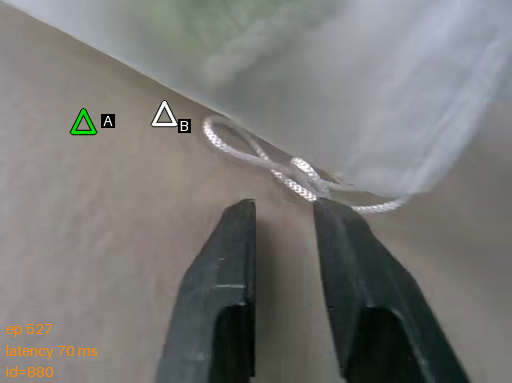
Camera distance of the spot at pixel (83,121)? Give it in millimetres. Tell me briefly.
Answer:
The range from the camera to the spot at pixel (83,121) is 98 millimetres.
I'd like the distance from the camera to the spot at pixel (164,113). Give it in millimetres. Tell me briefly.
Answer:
The z-distance from the camera to the spot at pixel (164,113) is 116 millimetres.
